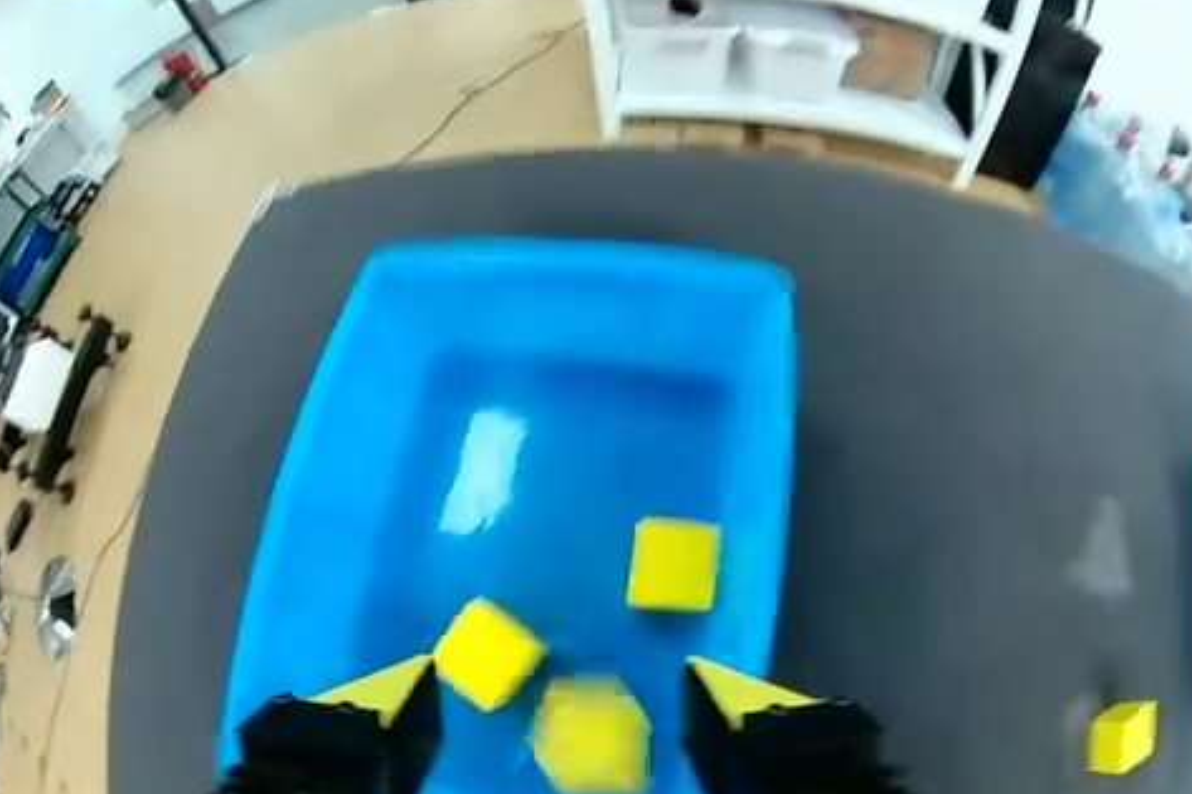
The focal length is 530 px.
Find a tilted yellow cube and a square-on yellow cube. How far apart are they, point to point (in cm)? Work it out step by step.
Tilted yellow cube: pixel (485, 651), depth ≈ 18.4 cm
Square-on yellow cube: pixel (676, 563), depth ≈ 19.4 cm
Difference across the image ≈ 7.7 cm
Depth difference = 19.4 - 18.4 = 1.0 cm
Total distance = √(difference across the image² + depth difference²) = √(7.7² + 1.0²) = 7.8 cm
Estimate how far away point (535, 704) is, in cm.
20.0
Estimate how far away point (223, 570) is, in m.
0.241
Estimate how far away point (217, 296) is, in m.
0.317
